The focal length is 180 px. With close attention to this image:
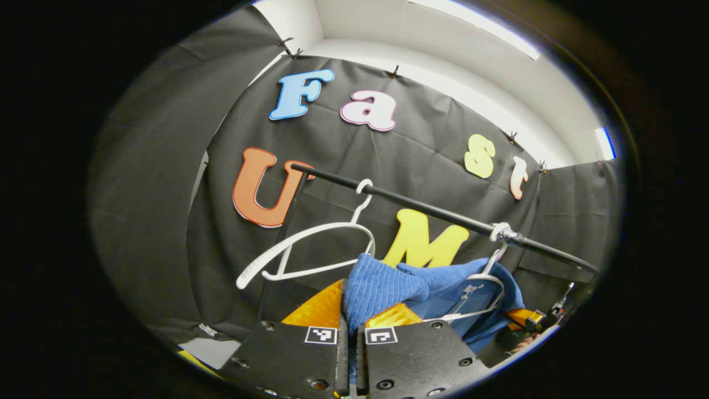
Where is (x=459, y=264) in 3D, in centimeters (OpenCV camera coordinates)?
(43.6, 28.2, 59.8)

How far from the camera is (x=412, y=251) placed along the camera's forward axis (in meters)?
0.57

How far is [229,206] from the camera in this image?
0.54m

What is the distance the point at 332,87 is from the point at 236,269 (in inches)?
36.37

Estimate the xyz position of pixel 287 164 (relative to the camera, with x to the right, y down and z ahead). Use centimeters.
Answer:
(-22.4, -15.2, 55.8)

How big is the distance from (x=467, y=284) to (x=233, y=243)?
716 mm

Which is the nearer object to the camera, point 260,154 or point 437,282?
point 437,282

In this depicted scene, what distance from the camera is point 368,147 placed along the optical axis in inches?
22.81

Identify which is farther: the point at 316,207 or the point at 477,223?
the point at 316,207

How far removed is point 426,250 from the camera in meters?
0.58

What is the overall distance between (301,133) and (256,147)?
0.18 metres

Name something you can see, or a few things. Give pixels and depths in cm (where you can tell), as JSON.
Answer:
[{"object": "empty white hanger", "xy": [311, 250]}, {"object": "black clothes rail", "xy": [432, 213], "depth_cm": 22.7}, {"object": "blue ribbed cardigan", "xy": [383, 285], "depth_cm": 10.8}]

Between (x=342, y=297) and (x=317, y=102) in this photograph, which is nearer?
(x=342, y=297)

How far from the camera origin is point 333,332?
0.06 meters

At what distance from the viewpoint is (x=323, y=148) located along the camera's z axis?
0.57 m

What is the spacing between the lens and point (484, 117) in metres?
0.60

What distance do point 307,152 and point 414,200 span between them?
451 mm

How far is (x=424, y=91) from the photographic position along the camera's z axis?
594mm
